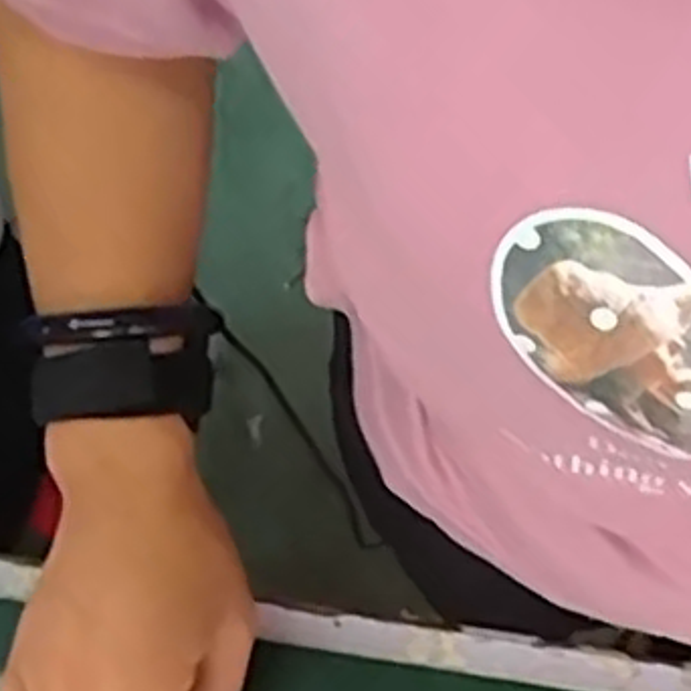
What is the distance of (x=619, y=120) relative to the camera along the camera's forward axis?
0.699 feet

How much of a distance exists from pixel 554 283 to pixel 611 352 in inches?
0.76

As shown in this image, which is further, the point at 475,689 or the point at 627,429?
the point at 475,689

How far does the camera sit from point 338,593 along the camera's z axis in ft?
3.970

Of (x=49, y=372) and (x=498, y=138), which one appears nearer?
(x=498, y=138)

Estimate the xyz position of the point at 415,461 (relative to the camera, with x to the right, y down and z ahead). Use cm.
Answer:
(2.8, 4.6, 46.6)

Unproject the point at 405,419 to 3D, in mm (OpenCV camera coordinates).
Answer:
(23, 28, 452)

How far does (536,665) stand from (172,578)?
177mm

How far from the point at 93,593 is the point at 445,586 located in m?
0.253

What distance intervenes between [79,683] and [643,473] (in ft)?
0.692

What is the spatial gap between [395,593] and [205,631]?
2.725 ft

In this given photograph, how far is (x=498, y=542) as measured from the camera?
1.496 feet

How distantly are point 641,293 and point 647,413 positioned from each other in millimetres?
33

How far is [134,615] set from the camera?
39.7cm

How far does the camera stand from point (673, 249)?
0.223m

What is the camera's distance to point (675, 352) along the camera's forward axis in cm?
23.3

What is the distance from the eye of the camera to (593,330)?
23.7 centimetres

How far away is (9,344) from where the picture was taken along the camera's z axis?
75.7 cm

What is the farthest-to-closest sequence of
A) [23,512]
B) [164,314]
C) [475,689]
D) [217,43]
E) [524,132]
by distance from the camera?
[23,512], [475,689], [164,314], [217,43], [524,132]

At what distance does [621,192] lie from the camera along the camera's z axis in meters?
0.220

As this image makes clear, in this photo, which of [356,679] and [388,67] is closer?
[388,67]

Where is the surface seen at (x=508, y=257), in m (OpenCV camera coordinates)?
(0.032, -0.017, 0.234)

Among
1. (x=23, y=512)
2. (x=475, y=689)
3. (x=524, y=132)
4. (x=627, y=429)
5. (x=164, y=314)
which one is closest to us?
(x=524, y=132)
